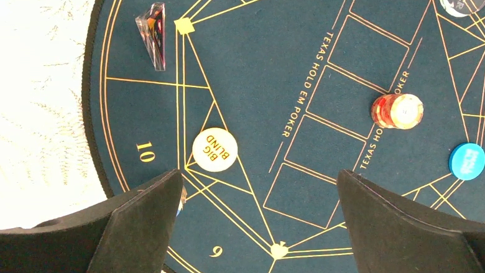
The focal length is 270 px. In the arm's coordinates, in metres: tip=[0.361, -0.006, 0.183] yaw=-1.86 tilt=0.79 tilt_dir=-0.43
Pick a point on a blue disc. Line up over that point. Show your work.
Blue disc: pixel (467, 155)
Spot straight below the gripper: (243, 141)
Offset right in the picture ≈ 0.294 m
Offset up in the picture ≈ -0.022 m
Picture right, in the arm's axes = (cos(yaw), sin(yaw)) = (cos(-1.86), sin(-1.86)) = (-0.285, -0.958)
Picture up, in the arm's axes = (-sin(yaw), cos(yaw)) = (0.958, -0.285)
Move = offset right · picture right + offset up · picture up = 0.294 · (-0.285, -0.958) + (-0.022) · (0.958, -0.285) = (-0.105, -0.275) m
Target = tip + move = (0.361, -0.006) + (-0.105, -0.275) = (0.256, -0.281) m
Distance to move = √((-0.105)² + (-0.275)²) = 0.294 m
Lined up before the move (within 0.02 m)? 0.294 ≥ 0.02, so no
